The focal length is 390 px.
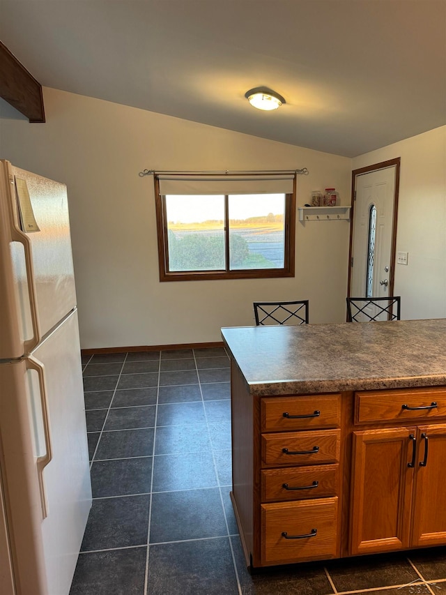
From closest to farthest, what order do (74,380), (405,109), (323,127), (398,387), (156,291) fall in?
(398,387) → (74,380) → (405,109) → (323,127) → (156,291)

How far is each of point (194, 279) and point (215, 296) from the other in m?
0.32

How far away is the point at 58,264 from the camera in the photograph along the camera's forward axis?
60.8 inches

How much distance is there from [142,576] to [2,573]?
639 mm

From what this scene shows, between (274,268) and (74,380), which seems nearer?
(74,380)

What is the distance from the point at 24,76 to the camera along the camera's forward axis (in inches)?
140

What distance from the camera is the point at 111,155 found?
13.9 ft

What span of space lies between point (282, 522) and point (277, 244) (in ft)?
11.7

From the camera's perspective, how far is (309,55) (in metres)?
2.33

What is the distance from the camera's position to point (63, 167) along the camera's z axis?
4.19 m

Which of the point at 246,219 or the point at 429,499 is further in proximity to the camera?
the point at 246,219

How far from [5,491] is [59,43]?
121 inches

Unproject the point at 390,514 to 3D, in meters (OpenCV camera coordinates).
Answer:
(0.68, 0.89, 1.59)

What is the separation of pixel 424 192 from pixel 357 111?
870mm

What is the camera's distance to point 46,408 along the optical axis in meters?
1.26

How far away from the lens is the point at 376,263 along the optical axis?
411 centimetres

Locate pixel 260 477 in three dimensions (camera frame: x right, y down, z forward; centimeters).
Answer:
(14, 69, 149)

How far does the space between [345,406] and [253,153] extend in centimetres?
360

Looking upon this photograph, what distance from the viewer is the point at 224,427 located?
285cm

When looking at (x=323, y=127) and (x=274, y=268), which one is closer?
(x=323, y=127)

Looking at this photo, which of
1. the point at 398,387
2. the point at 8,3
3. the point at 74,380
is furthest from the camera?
the point at 8,3

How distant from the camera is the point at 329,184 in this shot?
15.1 ft

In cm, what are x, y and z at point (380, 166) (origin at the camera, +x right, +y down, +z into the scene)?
(159, -132, 391)
